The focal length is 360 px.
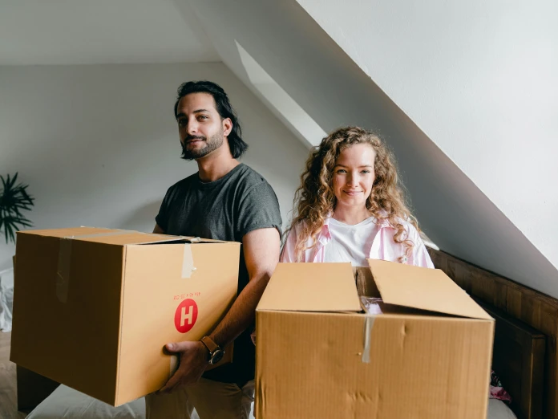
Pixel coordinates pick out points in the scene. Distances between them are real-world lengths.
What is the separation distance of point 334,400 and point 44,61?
15.0ft

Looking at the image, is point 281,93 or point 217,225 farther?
point 281,93

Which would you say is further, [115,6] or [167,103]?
[167,103]

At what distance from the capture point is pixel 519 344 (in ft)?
3.68

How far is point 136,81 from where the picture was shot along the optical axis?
12.6ft

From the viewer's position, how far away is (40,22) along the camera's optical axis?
2863 mm

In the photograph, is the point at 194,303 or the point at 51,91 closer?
the point at 194,303

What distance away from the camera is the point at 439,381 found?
531mm

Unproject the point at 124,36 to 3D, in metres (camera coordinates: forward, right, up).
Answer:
(3.14, -1.35, 1.51)

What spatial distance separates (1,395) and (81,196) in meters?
2.26

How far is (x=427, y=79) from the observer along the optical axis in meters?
0.93

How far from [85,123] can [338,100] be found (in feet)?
11.0

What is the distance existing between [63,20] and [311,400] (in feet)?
10.9

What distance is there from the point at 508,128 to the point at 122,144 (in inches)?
149

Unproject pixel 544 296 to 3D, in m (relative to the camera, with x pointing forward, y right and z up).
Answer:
(1.08, 0.78, -0.26)

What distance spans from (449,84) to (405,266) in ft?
1.60

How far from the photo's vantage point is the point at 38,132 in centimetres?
397

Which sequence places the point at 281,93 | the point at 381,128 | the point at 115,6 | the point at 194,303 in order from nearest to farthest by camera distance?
1. the point at 194,303
2. the point at 381,128
3. the point at 115,6
4. the point at 281,93

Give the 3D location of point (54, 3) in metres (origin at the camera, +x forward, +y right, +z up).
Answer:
(2.52, -1.58, 1.45)

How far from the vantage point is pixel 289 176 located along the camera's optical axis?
3783 mm

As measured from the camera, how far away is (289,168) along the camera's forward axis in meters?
3.77

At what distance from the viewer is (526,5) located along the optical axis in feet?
2.96

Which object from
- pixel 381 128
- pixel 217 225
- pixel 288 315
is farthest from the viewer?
pixel 381 128
